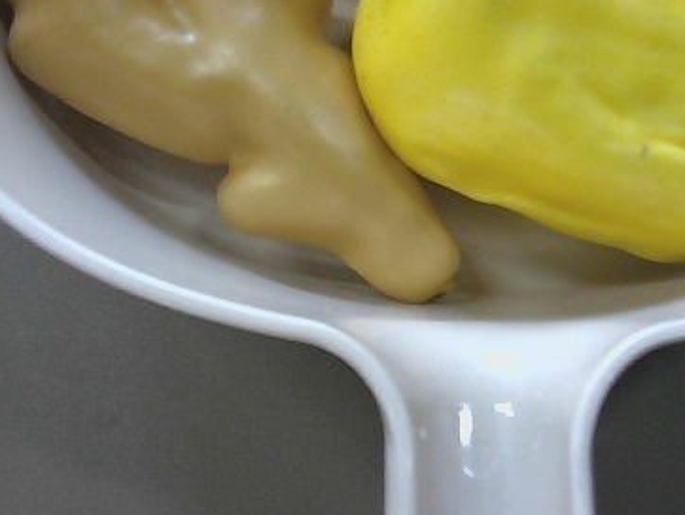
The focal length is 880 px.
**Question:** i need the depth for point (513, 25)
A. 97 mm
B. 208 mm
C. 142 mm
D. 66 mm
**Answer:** C.

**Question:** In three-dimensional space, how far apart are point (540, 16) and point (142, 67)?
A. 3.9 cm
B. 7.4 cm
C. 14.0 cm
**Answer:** B.

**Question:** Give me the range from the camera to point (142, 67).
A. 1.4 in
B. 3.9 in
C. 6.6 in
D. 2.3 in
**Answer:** C.

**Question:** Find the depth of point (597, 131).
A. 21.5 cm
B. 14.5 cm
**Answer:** B.

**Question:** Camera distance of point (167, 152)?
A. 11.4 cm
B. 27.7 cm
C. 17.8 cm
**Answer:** C.

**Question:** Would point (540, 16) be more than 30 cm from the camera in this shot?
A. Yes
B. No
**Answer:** B.

